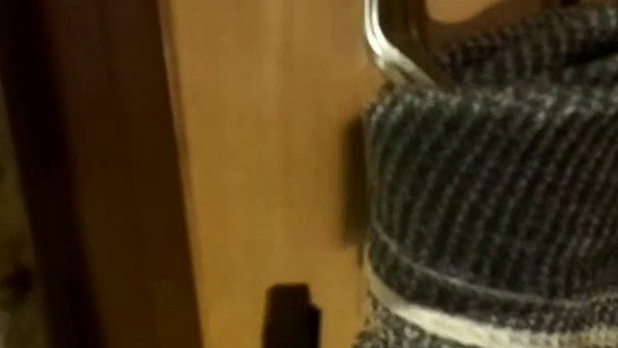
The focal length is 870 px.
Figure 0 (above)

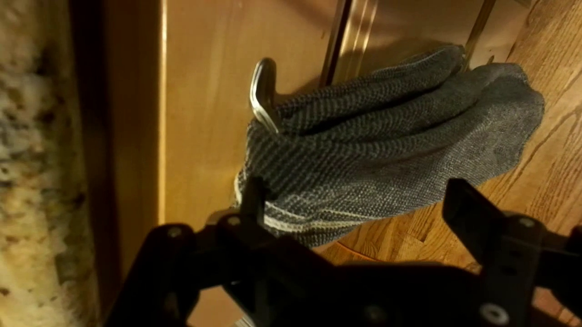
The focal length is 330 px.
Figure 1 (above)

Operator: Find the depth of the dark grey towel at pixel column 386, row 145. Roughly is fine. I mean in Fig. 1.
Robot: Approximately 20 cm.
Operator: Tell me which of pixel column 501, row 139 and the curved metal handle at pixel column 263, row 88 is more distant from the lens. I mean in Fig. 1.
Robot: Pixel column 501, row 139 is further away.
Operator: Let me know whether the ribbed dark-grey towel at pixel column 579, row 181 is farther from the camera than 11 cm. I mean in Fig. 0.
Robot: Yes
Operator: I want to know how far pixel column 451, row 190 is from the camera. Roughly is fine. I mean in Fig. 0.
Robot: 17 cm from the camera.
